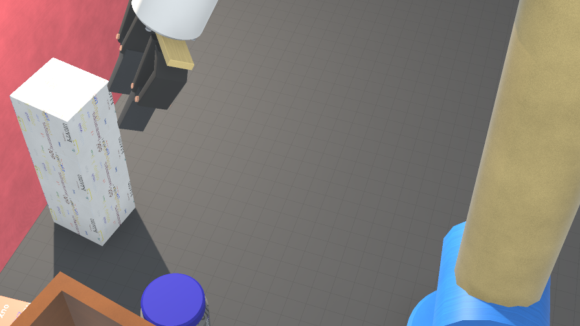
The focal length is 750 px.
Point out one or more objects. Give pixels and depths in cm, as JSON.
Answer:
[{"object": "box", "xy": [76, 149], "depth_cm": 73.4}]

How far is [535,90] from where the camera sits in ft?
1.514

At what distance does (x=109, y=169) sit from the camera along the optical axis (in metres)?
0.808

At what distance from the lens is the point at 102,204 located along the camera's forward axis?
823 mm

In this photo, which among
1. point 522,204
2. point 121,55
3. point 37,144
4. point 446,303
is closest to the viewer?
point 522,204

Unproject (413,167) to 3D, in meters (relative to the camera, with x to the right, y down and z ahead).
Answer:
(0.158, 0.006, 0.953)

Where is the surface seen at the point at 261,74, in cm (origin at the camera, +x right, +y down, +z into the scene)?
(-4.0, -12.6, 105.9)

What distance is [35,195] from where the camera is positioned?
1531 millimetres

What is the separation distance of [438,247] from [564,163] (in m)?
0.393

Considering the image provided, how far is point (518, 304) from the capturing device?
0.630m

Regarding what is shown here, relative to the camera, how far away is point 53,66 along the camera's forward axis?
75.1 centimetres

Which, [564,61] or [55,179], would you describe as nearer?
[564,61]

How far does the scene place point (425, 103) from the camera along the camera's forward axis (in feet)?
3.383

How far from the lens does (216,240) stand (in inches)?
34.28

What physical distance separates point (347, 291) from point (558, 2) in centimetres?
48.6

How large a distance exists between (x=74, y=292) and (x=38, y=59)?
94.4 cm

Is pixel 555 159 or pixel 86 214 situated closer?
pixel 555 159

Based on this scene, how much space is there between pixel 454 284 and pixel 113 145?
0.381 m
